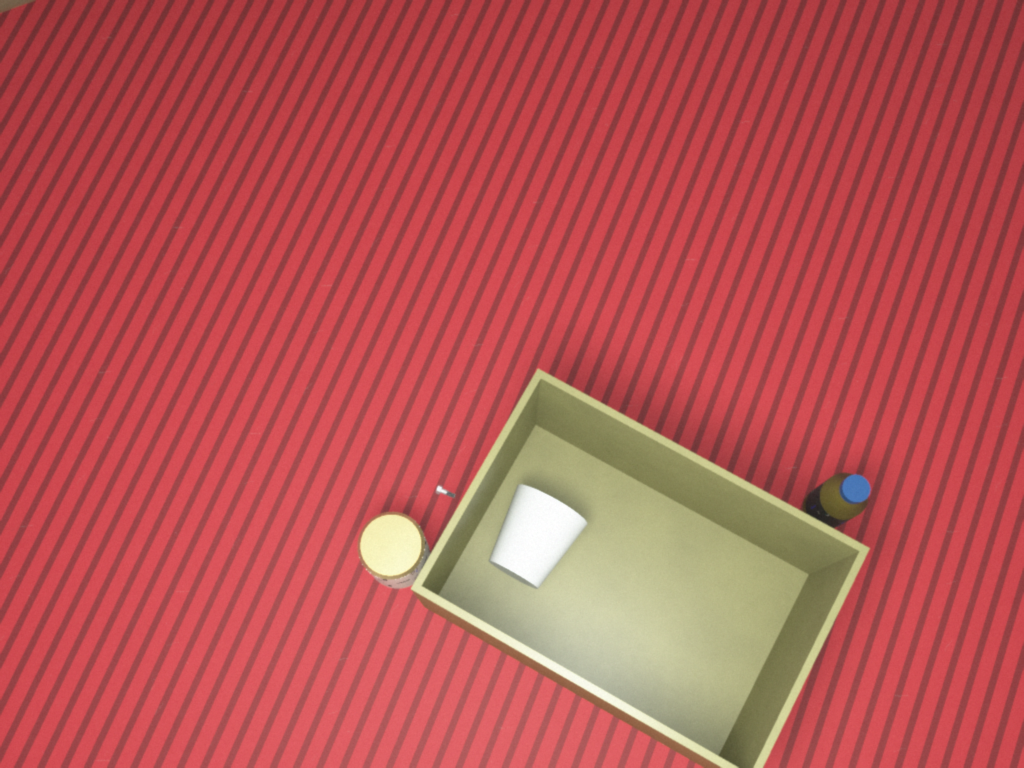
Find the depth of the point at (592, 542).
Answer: 4.8 ft
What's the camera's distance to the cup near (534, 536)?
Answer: 4.6 ft
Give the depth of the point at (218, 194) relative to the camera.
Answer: 5.2 ft
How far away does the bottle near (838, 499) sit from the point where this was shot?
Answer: 4.5 ft
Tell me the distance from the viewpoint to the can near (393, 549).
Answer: 4.5 ft
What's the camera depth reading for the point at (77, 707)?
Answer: 4.7 ft
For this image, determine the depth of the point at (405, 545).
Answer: 4.5 ft
